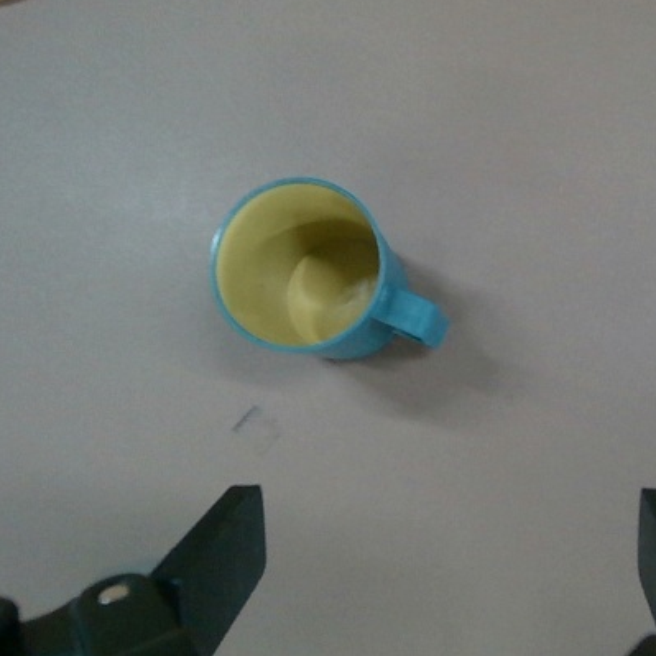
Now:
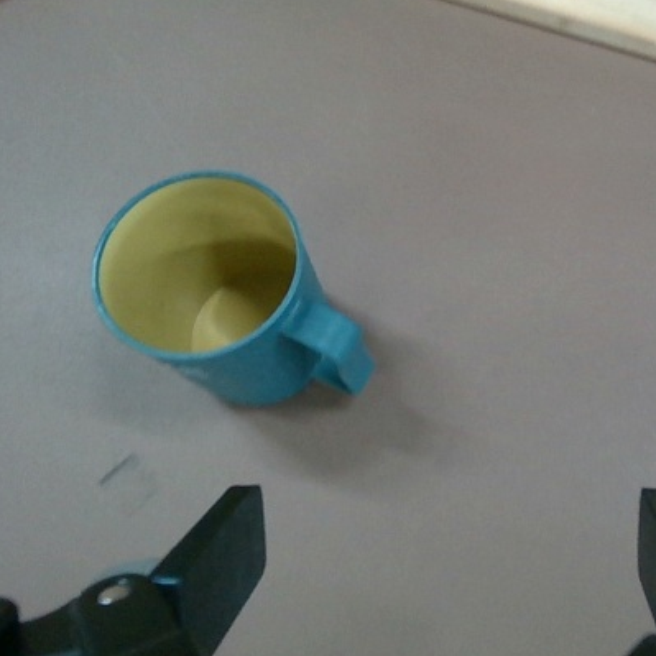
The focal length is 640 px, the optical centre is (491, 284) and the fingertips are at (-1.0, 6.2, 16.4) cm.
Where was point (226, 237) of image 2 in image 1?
[307, 220]
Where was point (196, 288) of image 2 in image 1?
[286, 262]
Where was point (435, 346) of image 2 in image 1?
[499, 295]
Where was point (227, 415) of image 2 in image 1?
[328, 368]
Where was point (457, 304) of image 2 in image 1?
[516, 254]
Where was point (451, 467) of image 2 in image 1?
[519, 403]
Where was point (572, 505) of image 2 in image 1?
[628, 429]
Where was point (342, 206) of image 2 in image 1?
[402, 166]
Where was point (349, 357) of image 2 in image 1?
[430, 330]
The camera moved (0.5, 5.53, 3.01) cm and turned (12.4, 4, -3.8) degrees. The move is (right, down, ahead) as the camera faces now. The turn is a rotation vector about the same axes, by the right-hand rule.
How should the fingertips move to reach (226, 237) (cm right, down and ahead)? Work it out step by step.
Match in image 1: (307, 220)
Lens distortion: small
Corrected for the turn = (307, 220) rotated by (-12.4, -4, 3.8) degrees = (258, 345)
Shift in y = 345 − 237 = 108 px
Pixels from centre = 345 − 284 = 61 px
Depth = (focal length × move down − pixels from centre × move ahead) / shift = (640 × 5.53 − 61 × 3.01) / 108 = (3539.2 − 183.61) / 108 = 3355.59 / 108 = 31.1 cm
Right of the camera = (x − centre x) × depth / focal length = (226 − 491) × 31.1 / 640 = -12.9 cm
Down from the camera = (y − centre y) × depth / focal length = (237 − 284) × 31.1 / 640 = -2.3 cm
Offset = (right, down, depth) − fingertips = (-12.9, -2.3, 31.1) − (-1.0, 6.2, 16.4) = (-11.9, -8.5, 14.7) cm
Between the fingers? no
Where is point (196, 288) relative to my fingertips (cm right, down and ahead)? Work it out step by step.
Match in image 1: (286, 262)
Lens distortion: small
Corrected for the turn = (286, 262) rotated by (-12.4, -4, 3.8) degrees = (229, 387)
Shift in y = 387 − 288 = 99 px
Pixels from centre = 387 − 284 = 103 px
Depth = (focal length × move down − pixels from centre × move ahead) / shift = (640 × 5.53 − 103 × 3.01) / 99 = (3539.2 − 310.03) / 99 = 3229.17 / 99 = 32.6 cm
Right of the camera ≈ -15.2 cm
Down from the camera ≈ 0.2 cm
Offset = (right, down, depth) − fingertips = (-15.2, 0.2, 32.6) − (-1.0, 6.2, 16.4) = (-14.2, -6.0, 16.2) cm
Between the fingers? no
